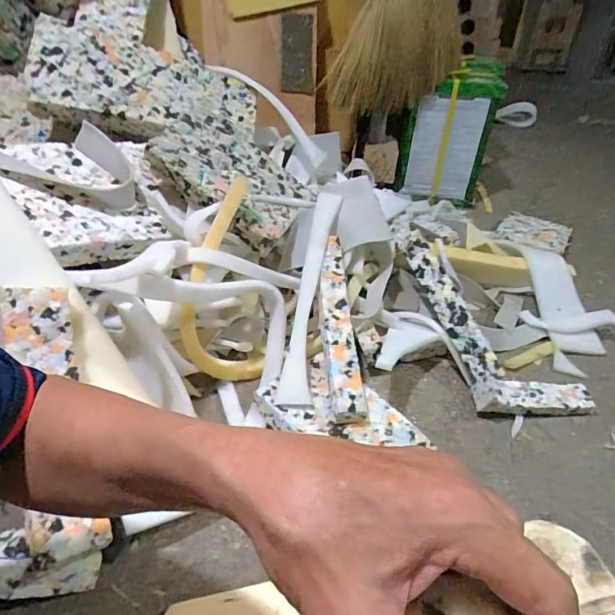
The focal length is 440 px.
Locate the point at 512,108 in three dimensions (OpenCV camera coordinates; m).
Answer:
(0.983, -0.956, 2.122)

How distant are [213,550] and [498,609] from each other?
39.7cm

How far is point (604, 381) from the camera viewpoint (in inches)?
29.27

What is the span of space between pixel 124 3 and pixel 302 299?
665 millimetres

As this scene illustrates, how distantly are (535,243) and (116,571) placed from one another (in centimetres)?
103.8

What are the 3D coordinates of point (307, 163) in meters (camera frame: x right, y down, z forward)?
(0.001, -0.313, 0.957)

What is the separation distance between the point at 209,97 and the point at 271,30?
24.4 centimetres

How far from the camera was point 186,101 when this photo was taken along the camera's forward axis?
0.782 meters

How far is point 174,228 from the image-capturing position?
673 mm

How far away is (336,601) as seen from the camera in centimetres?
14.8

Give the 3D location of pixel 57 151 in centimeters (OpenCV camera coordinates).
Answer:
(-39.1, -24.4, 69.2)

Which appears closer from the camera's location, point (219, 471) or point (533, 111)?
point (219, 471)

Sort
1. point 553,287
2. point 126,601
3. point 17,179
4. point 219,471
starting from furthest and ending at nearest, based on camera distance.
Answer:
point 553,287
point 17,179
point 126,601
point 219,471

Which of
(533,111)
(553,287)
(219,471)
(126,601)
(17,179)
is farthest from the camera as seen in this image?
(533,111)

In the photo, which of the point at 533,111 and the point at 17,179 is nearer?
the point at 17,179

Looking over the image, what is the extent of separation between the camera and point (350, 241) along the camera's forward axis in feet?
2.669

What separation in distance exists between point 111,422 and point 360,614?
0.163 m

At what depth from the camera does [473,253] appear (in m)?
0.898

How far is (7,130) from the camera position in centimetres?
76.9

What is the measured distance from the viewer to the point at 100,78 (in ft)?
2.389

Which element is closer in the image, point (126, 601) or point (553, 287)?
point (126, 601)

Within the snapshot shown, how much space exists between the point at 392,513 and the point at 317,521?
0.087 ft

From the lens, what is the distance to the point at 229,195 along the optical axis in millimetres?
677
